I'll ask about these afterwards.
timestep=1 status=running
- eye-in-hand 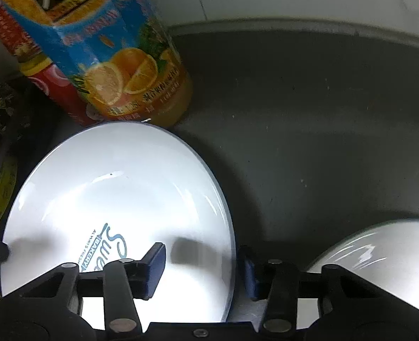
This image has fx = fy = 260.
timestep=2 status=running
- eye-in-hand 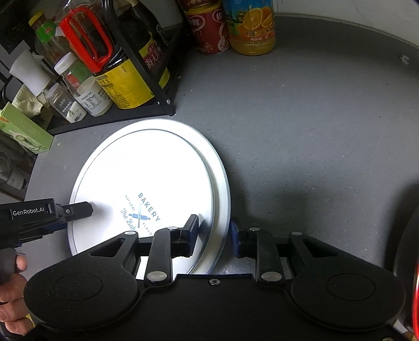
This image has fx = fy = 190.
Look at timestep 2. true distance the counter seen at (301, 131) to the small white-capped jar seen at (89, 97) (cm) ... 31.9
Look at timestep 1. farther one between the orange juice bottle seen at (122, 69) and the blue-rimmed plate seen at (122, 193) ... blue-rimmed plate
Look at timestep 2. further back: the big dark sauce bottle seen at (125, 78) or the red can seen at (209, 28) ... red can
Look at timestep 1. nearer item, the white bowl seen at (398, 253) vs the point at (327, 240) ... white bowl seen at (398, 253)
